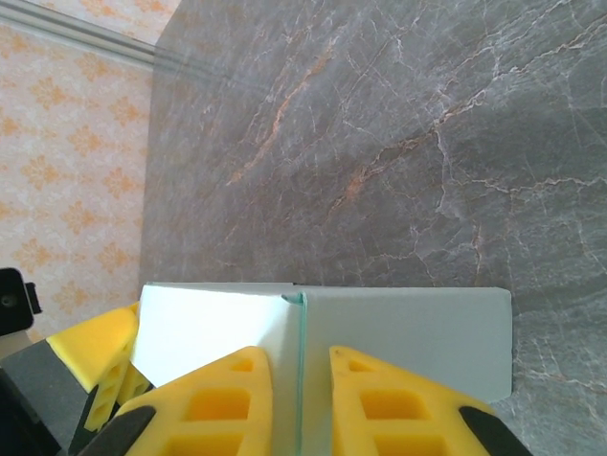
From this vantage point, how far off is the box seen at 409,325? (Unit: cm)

about 11 cm

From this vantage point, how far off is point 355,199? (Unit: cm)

about 20 cm

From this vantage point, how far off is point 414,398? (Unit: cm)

about 7 cm

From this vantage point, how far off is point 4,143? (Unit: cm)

about 62 cm

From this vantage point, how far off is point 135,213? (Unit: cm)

about 74 cm

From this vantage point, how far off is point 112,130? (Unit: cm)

about 72 cm

